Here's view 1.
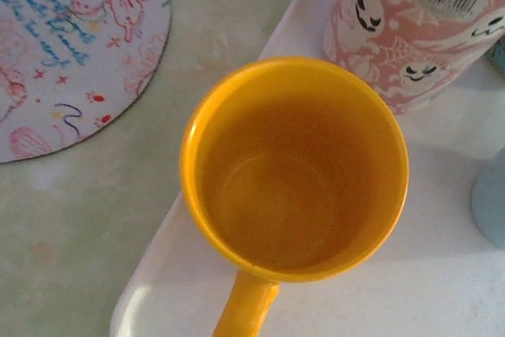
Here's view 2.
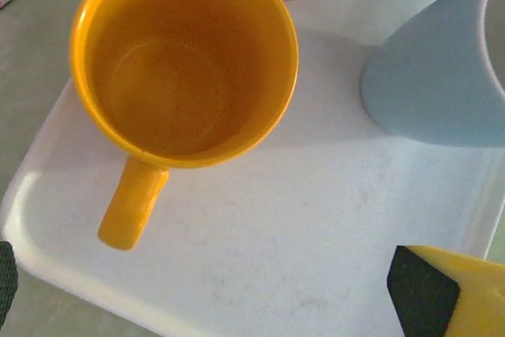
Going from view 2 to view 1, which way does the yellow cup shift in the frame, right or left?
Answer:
right
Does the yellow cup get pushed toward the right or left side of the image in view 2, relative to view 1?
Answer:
left
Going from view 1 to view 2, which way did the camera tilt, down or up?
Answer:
down
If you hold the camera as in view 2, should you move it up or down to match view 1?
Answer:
up
